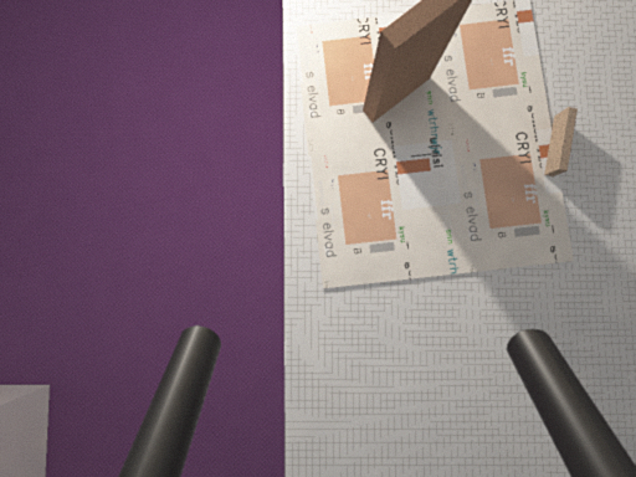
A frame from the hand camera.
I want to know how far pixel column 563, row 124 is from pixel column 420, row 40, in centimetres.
24.9
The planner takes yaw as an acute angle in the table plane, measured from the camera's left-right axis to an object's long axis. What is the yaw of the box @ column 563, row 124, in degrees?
78
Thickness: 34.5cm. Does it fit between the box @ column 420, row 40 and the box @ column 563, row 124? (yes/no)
no
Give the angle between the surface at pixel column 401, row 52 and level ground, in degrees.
89
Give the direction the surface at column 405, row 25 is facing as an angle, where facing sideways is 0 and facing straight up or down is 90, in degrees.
90
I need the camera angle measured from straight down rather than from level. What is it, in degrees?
5
